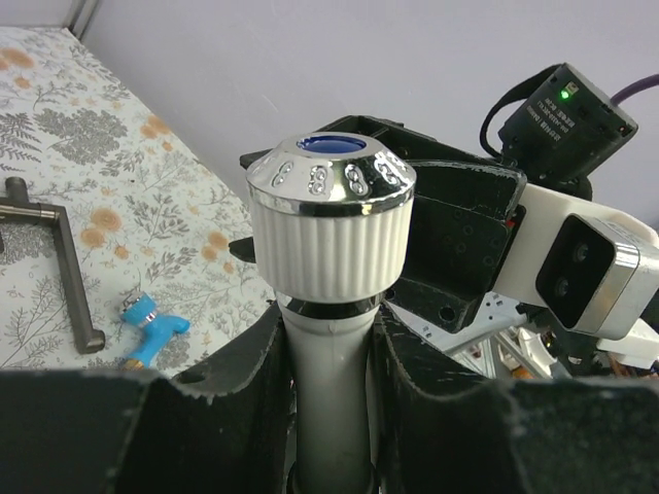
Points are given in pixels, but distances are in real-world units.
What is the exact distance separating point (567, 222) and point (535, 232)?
0.050ft

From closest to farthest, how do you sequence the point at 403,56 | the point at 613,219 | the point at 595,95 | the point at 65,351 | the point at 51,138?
the point at 613,219
the point at 595,95
the point at 65,351
the point at 51,138
the point at 403,56

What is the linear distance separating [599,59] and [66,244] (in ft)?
2.638

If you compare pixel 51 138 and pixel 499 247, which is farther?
pixel 51 138

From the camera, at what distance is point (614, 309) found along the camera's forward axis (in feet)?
0.515

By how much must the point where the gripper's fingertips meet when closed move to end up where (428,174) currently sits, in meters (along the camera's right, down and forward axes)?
(0.044, -0.053, 0.032)

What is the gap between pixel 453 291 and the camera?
200 millimetres

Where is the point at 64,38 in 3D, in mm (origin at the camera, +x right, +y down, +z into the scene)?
(-482, -372, 708)

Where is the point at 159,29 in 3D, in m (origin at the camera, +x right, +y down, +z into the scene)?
(-0.328, -0.407, 0.742)

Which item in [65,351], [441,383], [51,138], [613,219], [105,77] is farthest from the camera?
[105,77]

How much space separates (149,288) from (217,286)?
112 millimetres

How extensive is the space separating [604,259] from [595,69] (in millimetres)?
639

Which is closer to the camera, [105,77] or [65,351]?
[65,351]

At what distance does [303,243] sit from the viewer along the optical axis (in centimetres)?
8.7

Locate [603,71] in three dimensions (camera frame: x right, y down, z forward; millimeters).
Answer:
(426, -281, 633)

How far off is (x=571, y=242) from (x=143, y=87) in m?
0.853

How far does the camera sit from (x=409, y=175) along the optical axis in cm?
9.4

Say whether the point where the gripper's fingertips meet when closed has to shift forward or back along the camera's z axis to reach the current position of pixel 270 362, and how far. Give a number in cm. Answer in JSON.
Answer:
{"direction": "back", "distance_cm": 5.4}

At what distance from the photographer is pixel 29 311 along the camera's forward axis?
0.423 metres

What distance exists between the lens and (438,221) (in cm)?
20.6

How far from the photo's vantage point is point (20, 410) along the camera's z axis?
0.103 ft

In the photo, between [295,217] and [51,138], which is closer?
[295,217]

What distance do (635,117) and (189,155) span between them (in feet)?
2.575

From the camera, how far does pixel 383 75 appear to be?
2.304 feet

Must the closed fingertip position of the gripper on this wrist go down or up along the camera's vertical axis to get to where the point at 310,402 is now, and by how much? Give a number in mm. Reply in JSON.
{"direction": "down", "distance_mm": 22}

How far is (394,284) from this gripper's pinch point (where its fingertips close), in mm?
67

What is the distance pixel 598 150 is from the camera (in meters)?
0.229
